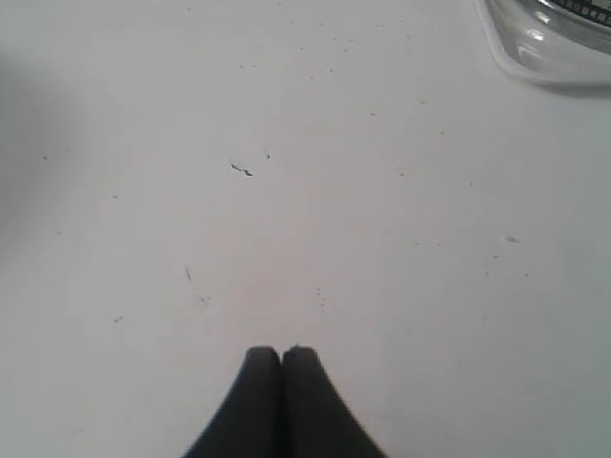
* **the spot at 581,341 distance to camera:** 10 in.
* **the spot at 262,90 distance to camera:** 14 in.
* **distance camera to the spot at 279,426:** 4 in.
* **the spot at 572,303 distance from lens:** 10 in.
